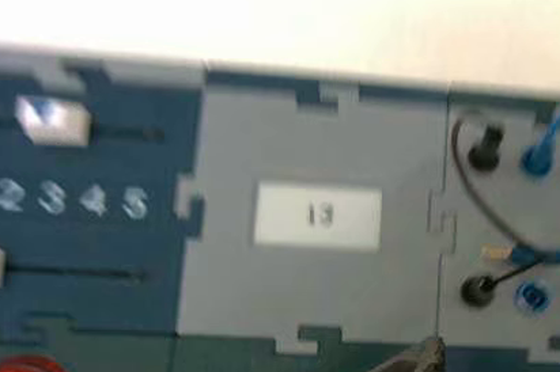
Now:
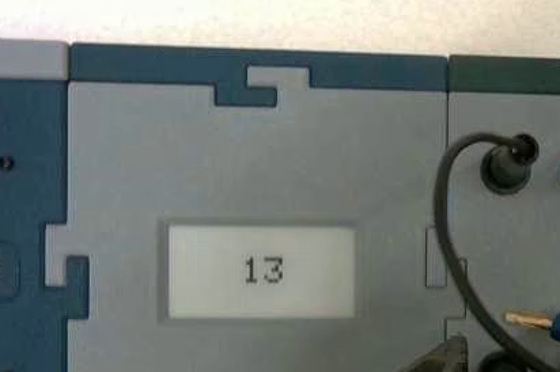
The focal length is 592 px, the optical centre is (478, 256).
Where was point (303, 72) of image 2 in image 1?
[355, 89]
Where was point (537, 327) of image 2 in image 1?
[501, 261]
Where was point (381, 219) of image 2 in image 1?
[400, 185]
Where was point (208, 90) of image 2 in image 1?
[293, 99]
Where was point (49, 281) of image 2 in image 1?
[178, 213]
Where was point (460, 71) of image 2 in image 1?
[456, 95]
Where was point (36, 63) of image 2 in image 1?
[185, 74]
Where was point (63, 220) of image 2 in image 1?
[191, 174]
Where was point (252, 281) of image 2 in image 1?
[311, 221]
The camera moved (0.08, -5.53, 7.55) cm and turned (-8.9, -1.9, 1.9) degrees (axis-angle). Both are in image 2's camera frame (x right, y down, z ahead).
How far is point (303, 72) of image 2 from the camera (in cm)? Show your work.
Same point in image 1: (355, 89)
Lens distortion: small
Corrected for the turn = (355, 89) rotated by (8.9, 1.9, -1.9) degrees = (362, -10)
Parallax in y = -10 - 72 = -82 px
Pixels from centre = -10 - 256 = -266 px
Depth = (focal length × move down - pixels from centre × move ahead) / parallax = (592 × (-5.53) - (-266) × 7.55) / (-82) = (-3273.76 - (-2008.3)) / (-82) = -1265.46 / (-82) = 15.4 cm
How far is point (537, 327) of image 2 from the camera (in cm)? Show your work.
Same point in image 1: (501, 261)
Lens distortion: small
Corrected for the turn = (501, 261) rotated by (8.9, 1.9, -1.9) degrees = (520, 167)
Parallax in y = 167 - 327 = -160 px
Pixels from centre = 167 - 256 = -89 px
Depth = (focal length × move down - pixels from centre × move ahead) / parallax = (592 × (-5.53) - (-89) × 7.55) / (-160) = (-3273.76 - (-671.95)) / (-160) = -2601.81 / (-160) = 16.3 cm
